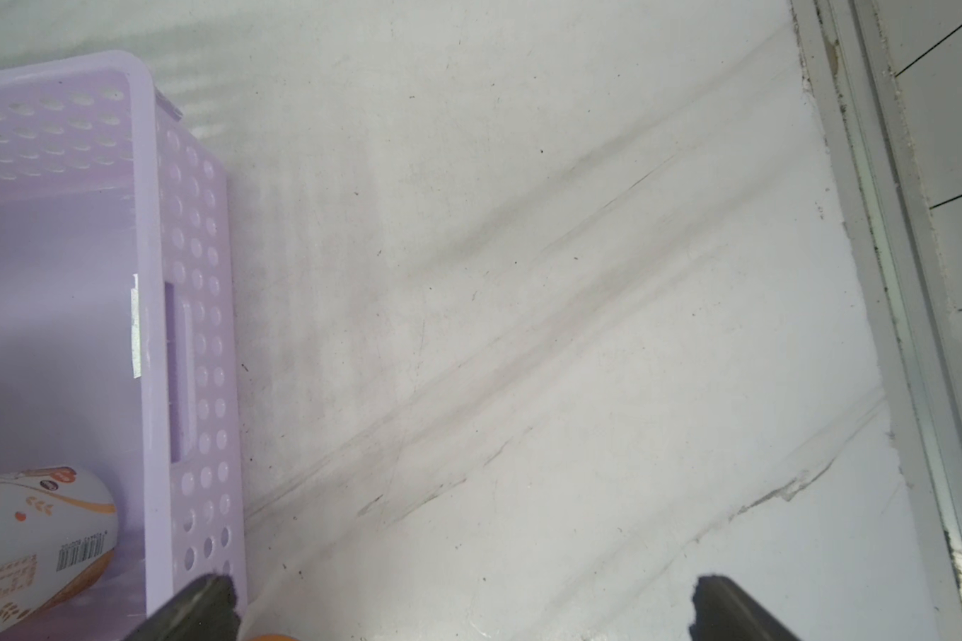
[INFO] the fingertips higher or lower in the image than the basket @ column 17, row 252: lower
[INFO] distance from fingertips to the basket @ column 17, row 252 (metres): 0.336
